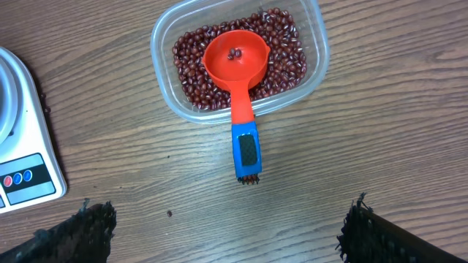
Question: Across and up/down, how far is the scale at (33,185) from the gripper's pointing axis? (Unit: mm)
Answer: left 254; down 116

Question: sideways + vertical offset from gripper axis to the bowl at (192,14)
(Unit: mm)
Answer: left 39; up 78

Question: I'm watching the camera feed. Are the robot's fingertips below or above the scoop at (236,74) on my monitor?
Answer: Below

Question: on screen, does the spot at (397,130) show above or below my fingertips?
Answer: Above

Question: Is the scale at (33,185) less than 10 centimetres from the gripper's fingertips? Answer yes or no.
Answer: No

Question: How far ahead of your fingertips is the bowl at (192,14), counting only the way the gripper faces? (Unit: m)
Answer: 0.182

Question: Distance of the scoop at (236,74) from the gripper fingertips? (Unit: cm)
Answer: 19.0

